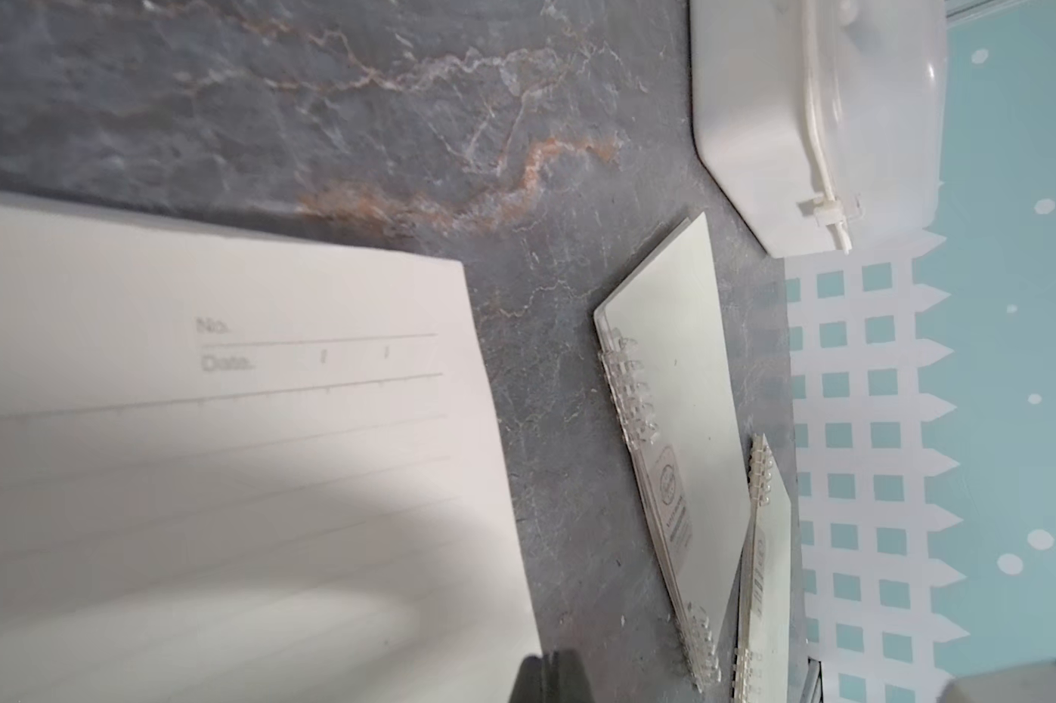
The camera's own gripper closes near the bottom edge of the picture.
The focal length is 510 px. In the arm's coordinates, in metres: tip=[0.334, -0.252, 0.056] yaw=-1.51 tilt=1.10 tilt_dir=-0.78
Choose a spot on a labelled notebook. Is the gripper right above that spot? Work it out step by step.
Labelled notebook: pixel (174, 622)
Spot straight below the gripper: (397, 649)
Gap right in the image ≈ -0.047 m
Gap up in the image ≈ 0.015 m
Image right, in the arm's axes = (cos(yaw), sin(yaw)) = (cos(-1.51), sin(-1.51)) = (0.061, -0.998)
Image up, in the arm's axes = (-sin(yaw), cos(yaw)) = (0.998, 0.061)
Move = gap right * image right + gap up * image up = -0.047 * (0.061, -0.998) + 0.015 * (0.998, 0.061) = (0.012, 0.048) m
New position = tip + move = (0.334, -0.252) + (0.012, 0.048) = (0.346, -0.204) m
Length of the move = sqrt(0.012^2 + 0.048^2) = 0.049 m
Lined up (within 0.02 m)? 0.049 >= 0.02, so no
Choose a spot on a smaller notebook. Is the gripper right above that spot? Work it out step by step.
Smaller notebook: pixel (764, 609)
Spot straight below the gripper: (397, 649)
Gap right in the image ≈ 0.345 m
Gap up in the image ≈ -0.049 m (measured in the arm's xy plane; from this camera angle, the point appears above the landing spot)
Image right, in the arm's axes = (cos(yaw), sin(yaw)) = (cos(-1.51), sin(-1.51)) = (0.061, -0.998)
Image up, in the arm's axes = (-sin(yaw), cos(yaw)) = (0.998, 0.061)
Move = gap right * image right + gap up * image up = 0.345 * (0.061, -0.998) + (-0.049) * (0.998, 0.061) = (-0.028, -0.347) m
New position = tip + move = (0.334, -0.252) + (-0.028, -0.347) = (0.306, -0.599) m
Length of the move = sqrt((-0.028)^2 + (-0.347)^2) = 0.348 m
Lined up (within 0.02 m)? 0.348 >= 0.02, so no
